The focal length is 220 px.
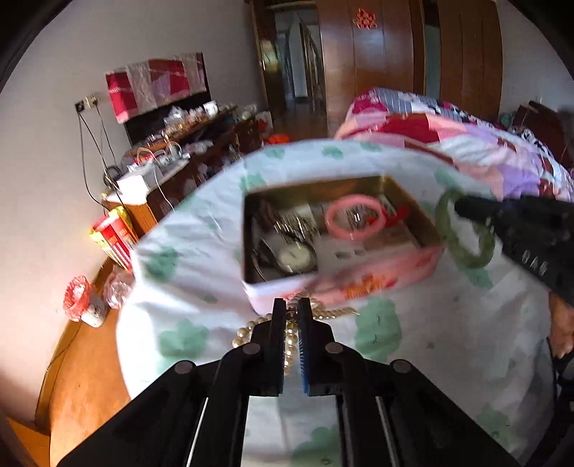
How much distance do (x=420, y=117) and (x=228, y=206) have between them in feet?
2.79

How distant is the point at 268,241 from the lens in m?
0.21

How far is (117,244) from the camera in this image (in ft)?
3.12

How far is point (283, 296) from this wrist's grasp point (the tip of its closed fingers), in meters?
0.05

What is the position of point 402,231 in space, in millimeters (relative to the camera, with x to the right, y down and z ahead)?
(144, -20, 254)

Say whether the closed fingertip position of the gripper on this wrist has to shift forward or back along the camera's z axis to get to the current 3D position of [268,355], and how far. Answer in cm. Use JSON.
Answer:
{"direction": "back", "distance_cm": 5.1}

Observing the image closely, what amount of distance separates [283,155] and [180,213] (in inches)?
9.43

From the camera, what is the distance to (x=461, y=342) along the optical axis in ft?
0.48

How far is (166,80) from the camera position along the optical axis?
3.327ft

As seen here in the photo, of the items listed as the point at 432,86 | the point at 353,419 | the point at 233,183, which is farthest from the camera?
the point at 432,86

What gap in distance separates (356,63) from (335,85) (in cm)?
45.0

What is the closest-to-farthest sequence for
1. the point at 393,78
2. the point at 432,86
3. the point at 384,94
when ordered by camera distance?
the point at 384,94
the point at 432,86
the point at 393,78

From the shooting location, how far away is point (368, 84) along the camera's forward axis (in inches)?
86.32

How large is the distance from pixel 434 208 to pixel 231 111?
166.0 centimetres

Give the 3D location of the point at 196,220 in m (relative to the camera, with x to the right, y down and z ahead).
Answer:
(-0.137, -0.040, 0.303)

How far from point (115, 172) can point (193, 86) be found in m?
0.90

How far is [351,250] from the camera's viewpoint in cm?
24.5

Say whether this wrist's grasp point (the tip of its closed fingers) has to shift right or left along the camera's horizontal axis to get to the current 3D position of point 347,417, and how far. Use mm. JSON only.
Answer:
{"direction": "right", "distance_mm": 16}

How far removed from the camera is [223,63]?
5.369ft

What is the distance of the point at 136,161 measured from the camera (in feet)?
3.50

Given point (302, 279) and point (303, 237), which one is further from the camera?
point (303, 237)

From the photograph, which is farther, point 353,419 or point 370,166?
point 370,166

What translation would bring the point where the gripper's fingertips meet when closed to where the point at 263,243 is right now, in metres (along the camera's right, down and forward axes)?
(-0.024, -0.038, 0.083)

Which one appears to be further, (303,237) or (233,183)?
(233,183)

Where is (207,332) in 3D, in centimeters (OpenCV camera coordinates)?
(-7.3, 7.6, 17.9)

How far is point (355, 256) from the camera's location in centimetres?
23.7

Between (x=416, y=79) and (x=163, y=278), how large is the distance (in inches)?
127.10
